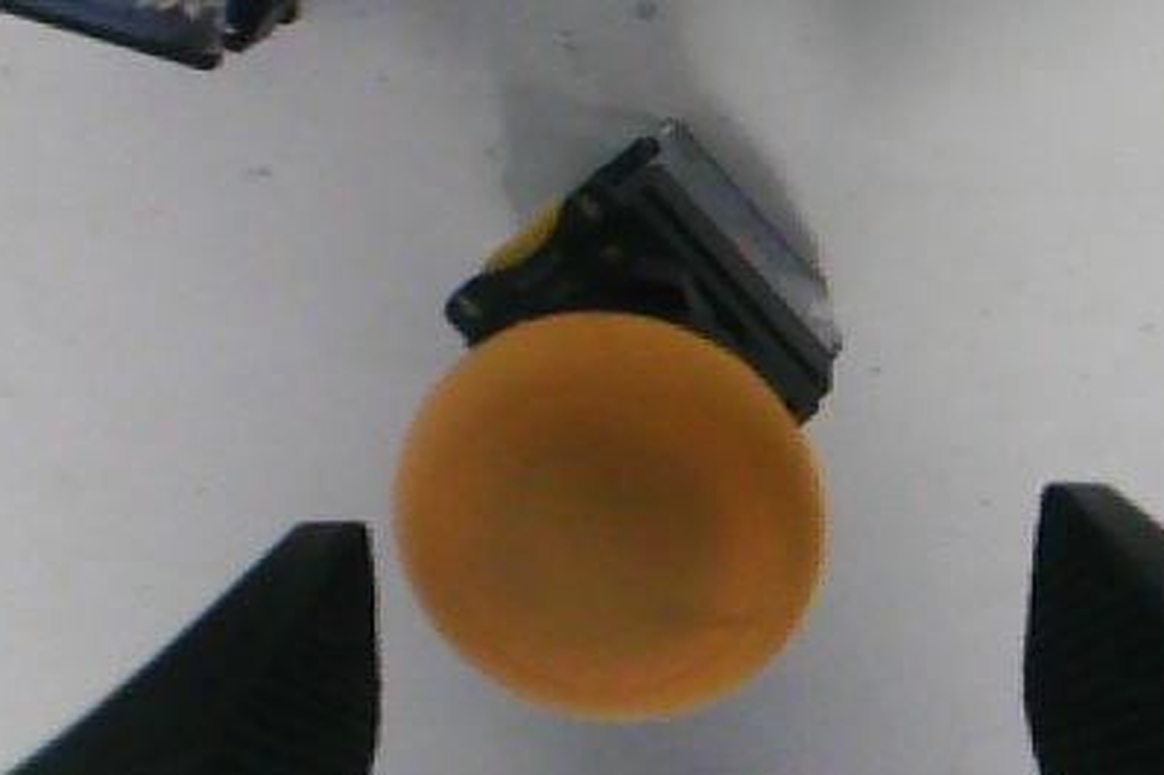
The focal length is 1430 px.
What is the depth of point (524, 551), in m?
0.13
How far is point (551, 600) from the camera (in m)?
0.13
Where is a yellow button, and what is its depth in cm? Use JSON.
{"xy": [606, 486], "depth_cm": 12.5}
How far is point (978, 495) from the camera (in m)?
0.21
